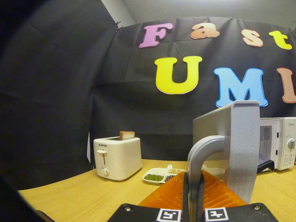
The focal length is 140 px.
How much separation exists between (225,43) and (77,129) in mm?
1196

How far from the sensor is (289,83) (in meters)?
0.533

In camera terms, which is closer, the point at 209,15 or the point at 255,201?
the point at 255,201

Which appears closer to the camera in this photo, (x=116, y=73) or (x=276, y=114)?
(x=276, y=114)

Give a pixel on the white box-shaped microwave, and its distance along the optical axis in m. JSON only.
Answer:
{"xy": [282, 142], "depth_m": 0.292}

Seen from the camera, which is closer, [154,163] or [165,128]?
[154,163]

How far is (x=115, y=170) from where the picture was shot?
1.405 ft

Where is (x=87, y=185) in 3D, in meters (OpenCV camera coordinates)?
(-0.234, 0.274, 0.378)

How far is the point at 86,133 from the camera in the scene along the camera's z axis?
87.7cm

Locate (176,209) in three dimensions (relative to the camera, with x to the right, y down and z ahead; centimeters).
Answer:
(1.2, 7.1, 6.6)

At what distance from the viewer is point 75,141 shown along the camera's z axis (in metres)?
0.772

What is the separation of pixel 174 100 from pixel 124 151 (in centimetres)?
46.7

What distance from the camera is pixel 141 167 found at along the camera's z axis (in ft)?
1.875

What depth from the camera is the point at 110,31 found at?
1.068 metres

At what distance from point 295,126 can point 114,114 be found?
3.126 ft

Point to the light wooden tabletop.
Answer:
[87,201]

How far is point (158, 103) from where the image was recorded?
2.695ft

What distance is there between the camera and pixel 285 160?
0.881 feet

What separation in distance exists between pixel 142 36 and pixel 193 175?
1197 mm

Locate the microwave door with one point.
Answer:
[233,145]
